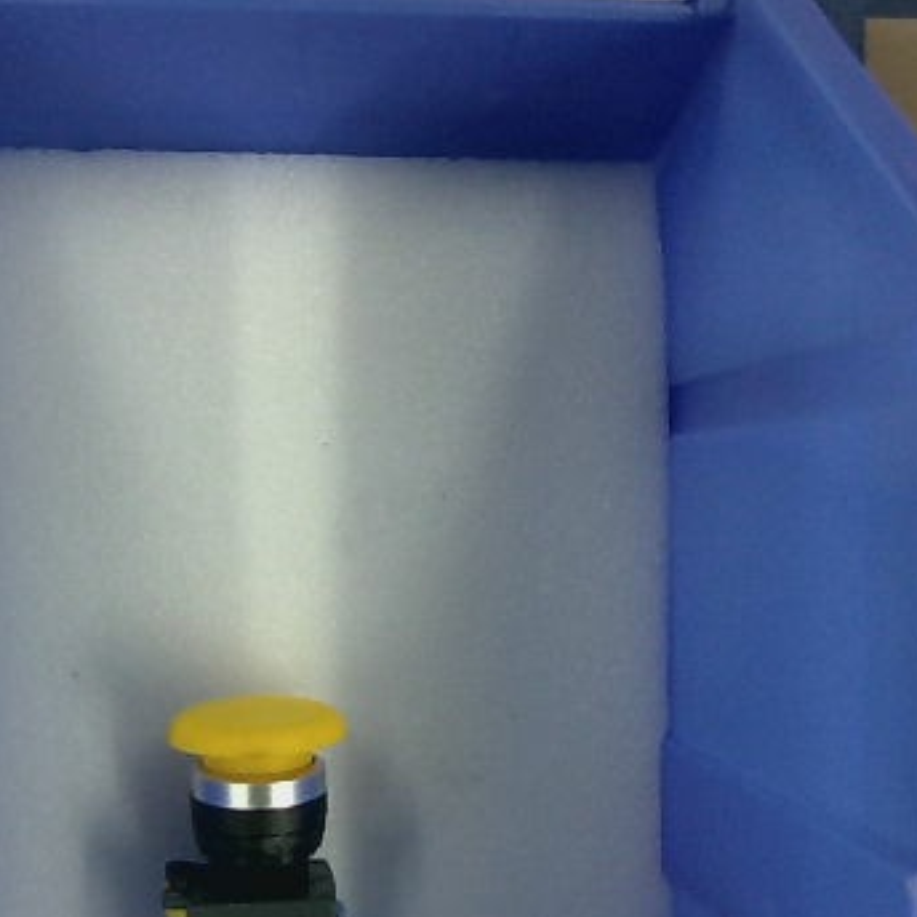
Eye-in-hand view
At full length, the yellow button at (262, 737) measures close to 4 centimetres.
